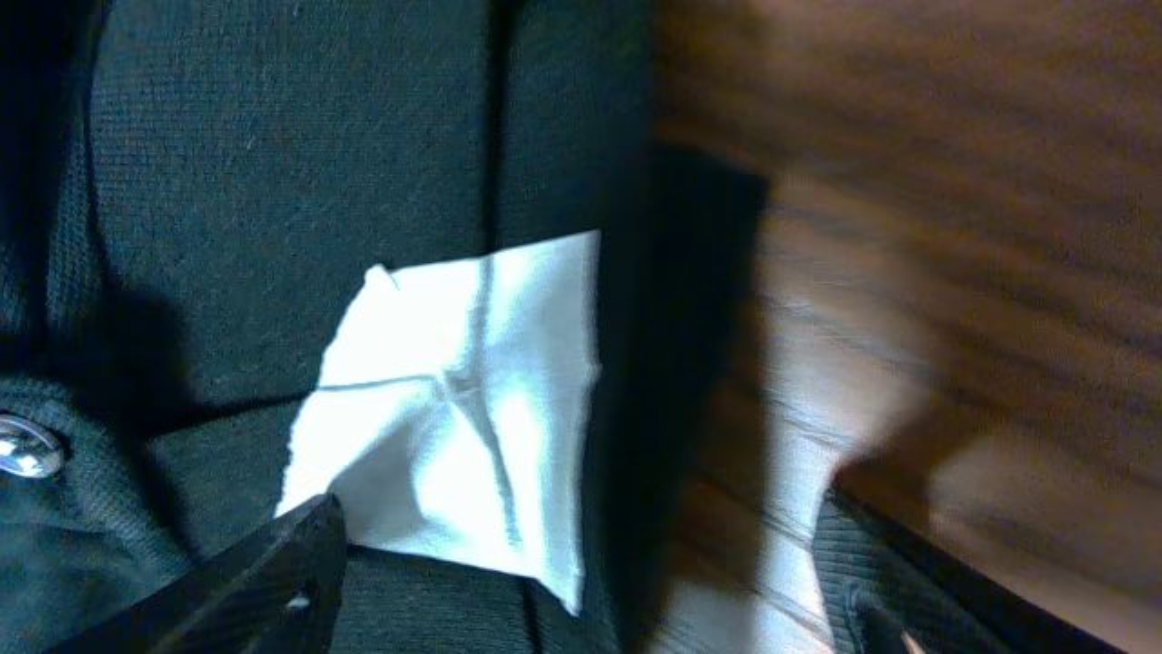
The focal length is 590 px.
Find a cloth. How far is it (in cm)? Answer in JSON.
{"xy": [438, 433], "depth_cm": 8.8}
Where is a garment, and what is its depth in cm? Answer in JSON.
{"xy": [264, 146], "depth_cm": 8.3}
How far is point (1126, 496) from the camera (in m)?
0.076
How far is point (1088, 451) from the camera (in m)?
0.077
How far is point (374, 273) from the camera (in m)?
0.086
